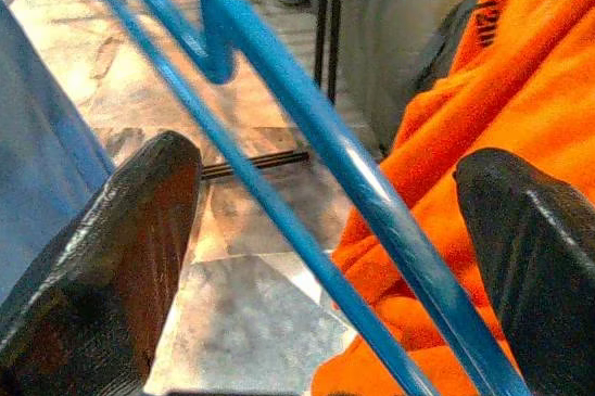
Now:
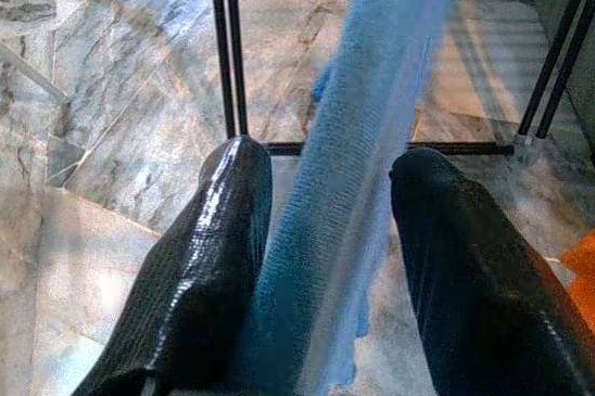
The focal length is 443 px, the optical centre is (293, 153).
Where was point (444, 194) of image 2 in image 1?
on the gripper
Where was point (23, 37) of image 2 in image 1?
out of view
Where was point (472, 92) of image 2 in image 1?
[271, 104]
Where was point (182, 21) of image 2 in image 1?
out of view
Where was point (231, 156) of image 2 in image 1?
moved
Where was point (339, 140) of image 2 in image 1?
moved
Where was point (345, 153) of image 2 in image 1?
moved
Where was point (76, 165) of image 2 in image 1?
out of view
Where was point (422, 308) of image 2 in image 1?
on the gripper
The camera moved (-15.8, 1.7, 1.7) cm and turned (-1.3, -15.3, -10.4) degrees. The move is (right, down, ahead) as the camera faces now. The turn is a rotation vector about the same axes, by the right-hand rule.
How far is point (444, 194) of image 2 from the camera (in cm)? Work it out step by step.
Same point in image 1: it moves with the camera, so can't triangulate
Depth by eye ≈ 7.6 cm
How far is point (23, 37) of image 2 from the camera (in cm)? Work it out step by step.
Same point in image 1: out of view, so can't triangulate
Depth by eye ≈ 107.8 cm
